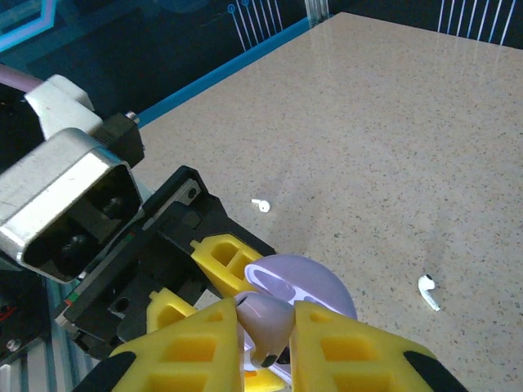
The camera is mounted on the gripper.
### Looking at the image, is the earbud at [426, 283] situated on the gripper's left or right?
Right

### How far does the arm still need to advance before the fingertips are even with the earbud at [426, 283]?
156 millimetres

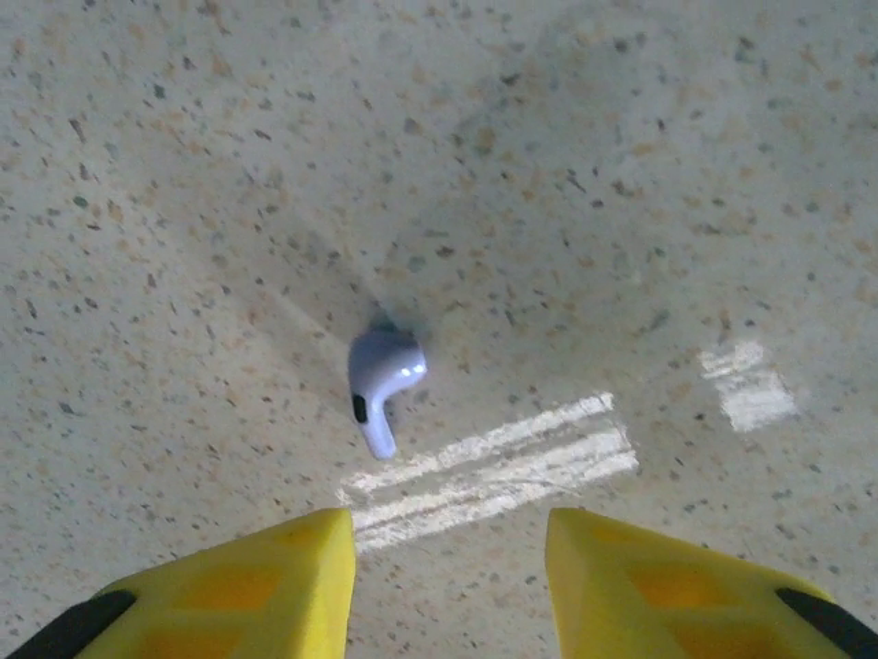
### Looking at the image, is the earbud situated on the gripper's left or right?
Left

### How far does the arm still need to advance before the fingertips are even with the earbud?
27 millimetres

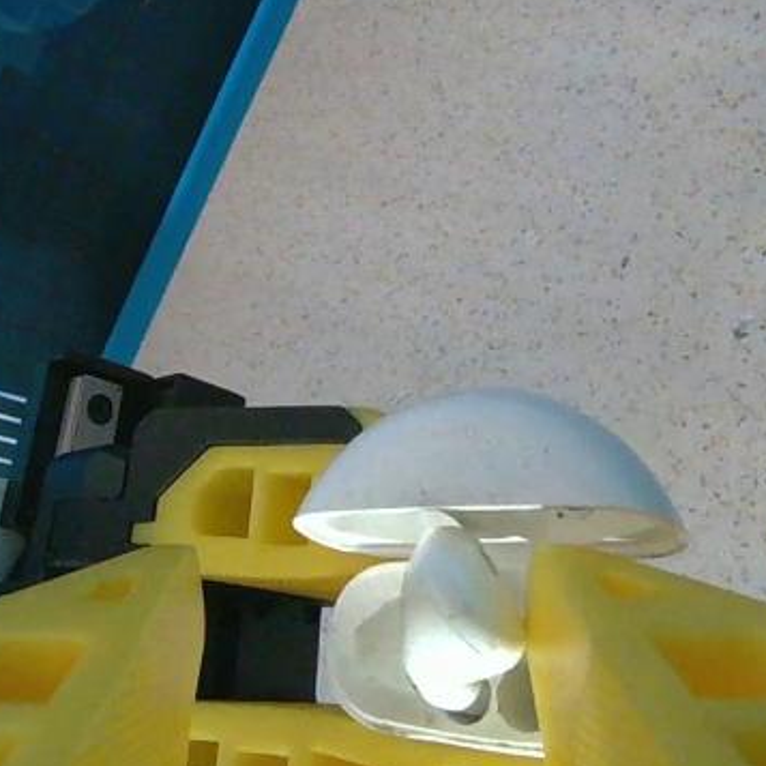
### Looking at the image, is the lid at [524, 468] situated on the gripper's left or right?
Right

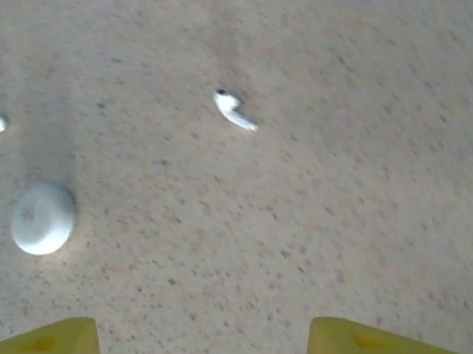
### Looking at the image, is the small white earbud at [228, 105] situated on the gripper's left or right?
Right

